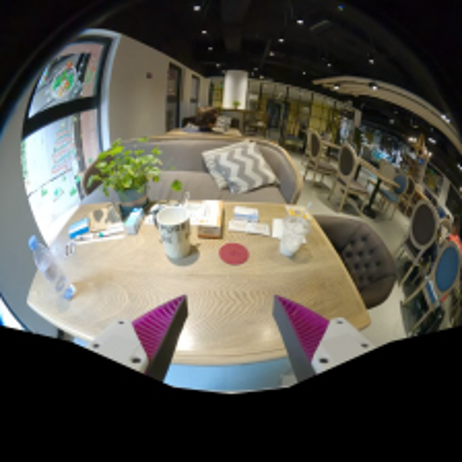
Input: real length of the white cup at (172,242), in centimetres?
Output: 15 cm.
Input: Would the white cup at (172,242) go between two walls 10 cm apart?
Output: Yep.
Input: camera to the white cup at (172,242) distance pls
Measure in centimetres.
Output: 46 cm.
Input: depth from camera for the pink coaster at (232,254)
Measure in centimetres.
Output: 54 cm.
